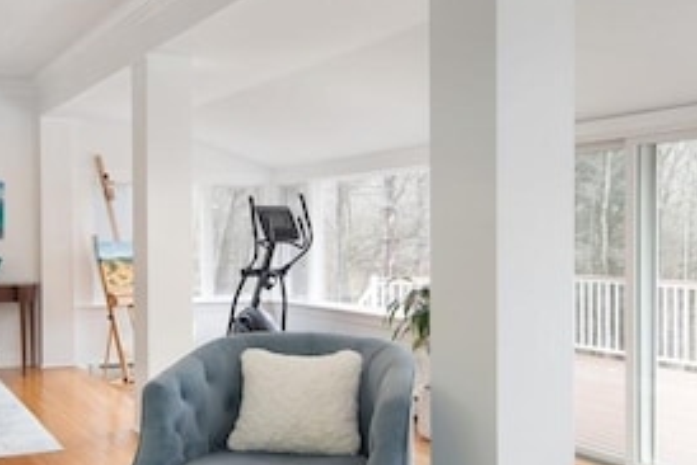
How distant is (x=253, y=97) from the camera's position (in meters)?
6.47

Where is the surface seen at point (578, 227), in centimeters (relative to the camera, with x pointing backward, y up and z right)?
(-523, 2, 128)

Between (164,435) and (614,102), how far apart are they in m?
3.02

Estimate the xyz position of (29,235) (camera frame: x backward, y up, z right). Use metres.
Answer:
(-7.42, -0.02, -2.91)

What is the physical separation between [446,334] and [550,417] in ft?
1.21

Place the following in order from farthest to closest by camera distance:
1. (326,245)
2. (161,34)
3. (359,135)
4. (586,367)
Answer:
1. (326,245)
2. (359,135)
3. (586,367)
4. (161,34)

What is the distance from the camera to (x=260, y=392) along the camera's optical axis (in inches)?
117

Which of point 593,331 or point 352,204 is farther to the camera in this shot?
point 352,204

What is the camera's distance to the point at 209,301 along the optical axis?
26.6ft

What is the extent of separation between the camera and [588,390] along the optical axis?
5.26m

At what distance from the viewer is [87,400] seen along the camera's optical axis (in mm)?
5947

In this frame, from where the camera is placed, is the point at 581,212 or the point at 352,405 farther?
the point at 581,212

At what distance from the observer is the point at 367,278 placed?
740 centimetres

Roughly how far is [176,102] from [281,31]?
90 centimetres

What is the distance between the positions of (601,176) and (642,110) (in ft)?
1.70

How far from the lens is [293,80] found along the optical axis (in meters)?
5.89

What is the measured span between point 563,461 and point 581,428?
2.72 m

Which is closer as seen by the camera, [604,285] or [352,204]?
[604,285]

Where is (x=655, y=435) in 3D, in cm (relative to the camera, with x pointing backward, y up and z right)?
(-470, -105, 153)

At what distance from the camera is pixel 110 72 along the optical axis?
535 cm

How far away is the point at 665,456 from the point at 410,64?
8.07 ft

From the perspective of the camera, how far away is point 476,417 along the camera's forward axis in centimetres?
253

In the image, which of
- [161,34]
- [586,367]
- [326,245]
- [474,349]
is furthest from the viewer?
[326,245]
